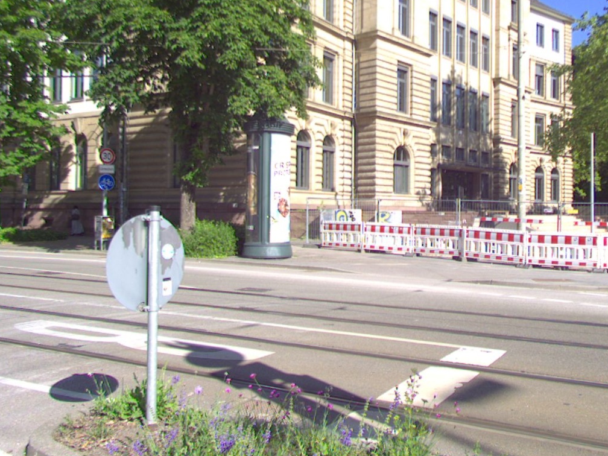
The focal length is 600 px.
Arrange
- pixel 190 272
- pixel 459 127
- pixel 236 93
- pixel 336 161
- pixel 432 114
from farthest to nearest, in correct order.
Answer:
1. pixel 459 127
2. pixel 432 114
3. pixel 336 161
4. pixel 236 93
5. pixel 190 272

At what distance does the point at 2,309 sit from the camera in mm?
9966

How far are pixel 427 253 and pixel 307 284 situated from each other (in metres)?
8.33

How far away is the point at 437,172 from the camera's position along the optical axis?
3893cm

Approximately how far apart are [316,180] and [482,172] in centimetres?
1529

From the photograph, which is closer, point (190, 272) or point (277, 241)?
point (190, 272)

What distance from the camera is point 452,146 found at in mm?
40046

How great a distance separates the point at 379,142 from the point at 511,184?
17.4 meters

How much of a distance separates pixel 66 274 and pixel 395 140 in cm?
2272

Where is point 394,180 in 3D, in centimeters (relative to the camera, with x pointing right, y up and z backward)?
(547, 277, -3544)

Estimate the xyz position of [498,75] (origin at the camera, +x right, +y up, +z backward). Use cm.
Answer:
(1468, 1121, -4367)

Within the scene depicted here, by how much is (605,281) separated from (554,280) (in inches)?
47.0

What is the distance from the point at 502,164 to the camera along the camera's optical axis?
1737 inches

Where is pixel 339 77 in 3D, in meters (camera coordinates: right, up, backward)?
(2.03, 8.28, -33.69)

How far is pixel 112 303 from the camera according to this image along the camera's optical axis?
1022cm

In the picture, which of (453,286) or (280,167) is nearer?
(453,286)

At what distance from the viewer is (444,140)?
39.6 meters

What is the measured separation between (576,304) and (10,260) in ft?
58.2

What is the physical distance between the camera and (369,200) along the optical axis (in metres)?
33.8

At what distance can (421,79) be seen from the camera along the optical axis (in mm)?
36468

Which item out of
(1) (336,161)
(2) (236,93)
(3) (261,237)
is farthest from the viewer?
(1) (336,161)

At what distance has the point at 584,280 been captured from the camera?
13255 mm

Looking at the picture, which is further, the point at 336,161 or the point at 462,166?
the point at 462,166
